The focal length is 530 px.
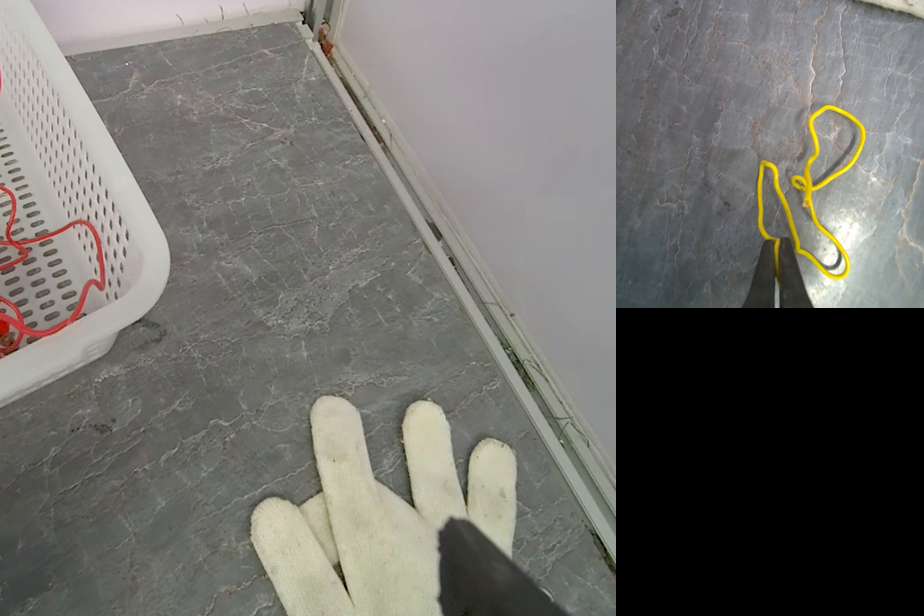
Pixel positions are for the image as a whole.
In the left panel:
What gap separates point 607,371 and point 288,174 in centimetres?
25.8

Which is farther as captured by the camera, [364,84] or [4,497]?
[364,84]

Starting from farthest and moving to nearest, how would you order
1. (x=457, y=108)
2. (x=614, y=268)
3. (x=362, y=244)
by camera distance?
1. (x=457, y=108)
2. (x=362, y=244)
3. (x=614, y=268)

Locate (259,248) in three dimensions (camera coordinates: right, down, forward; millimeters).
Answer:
(-38, -44, 404)

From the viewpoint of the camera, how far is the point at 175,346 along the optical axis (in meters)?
0.355

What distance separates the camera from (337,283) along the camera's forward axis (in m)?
0.403

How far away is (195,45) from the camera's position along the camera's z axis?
501mm

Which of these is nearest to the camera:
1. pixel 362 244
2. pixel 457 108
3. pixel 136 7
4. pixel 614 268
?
pixel 614 268

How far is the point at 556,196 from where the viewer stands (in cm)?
40.1

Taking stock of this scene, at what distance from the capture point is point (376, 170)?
1.520 feet

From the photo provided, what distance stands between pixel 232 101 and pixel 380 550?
35.6cm

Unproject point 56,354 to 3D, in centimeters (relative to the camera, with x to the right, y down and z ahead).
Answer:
(-11.5, 2.0, 23.0)

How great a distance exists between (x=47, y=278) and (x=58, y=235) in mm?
30

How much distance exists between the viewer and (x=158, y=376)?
13.53 inches

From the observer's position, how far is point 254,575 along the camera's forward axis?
30.6 centimetres

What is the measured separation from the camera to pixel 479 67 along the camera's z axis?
42.4 cm

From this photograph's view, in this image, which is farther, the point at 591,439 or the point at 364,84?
the point at 364,84

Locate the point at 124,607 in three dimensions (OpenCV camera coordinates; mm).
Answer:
(-99, 147, 285)

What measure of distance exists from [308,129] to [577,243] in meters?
0.220

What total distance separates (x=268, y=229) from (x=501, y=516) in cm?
22.7

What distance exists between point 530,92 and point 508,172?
0.190ft

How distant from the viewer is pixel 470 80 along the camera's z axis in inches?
17.25

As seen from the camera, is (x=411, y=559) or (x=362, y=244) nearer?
(x=411, y=559)
